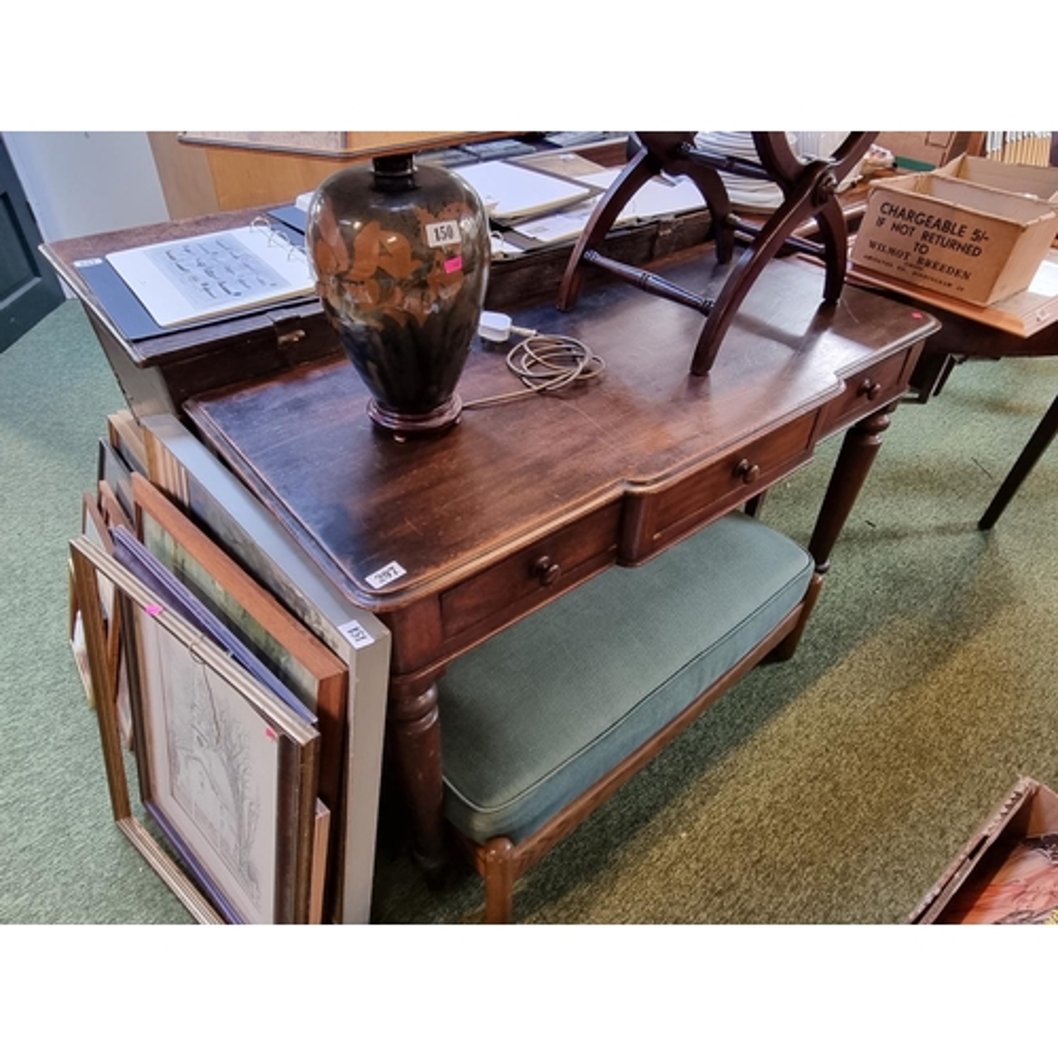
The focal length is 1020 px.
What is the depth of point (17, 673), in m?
1.961
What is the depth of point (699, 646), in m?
1.625
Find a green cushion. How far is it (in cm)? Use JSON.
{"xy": [604, 673], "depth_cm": 155.2}
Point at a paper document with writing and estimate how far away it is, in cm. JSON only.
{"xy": [214, 274], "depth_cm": 148.7}
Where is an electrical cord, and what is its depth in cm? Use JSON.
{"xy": [546, 367], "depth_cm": 148.5}
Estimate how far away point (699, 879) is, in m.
1.722
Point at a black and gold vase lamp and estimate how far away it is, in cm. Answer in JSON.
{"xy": [403, 284], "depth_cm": 119.4}
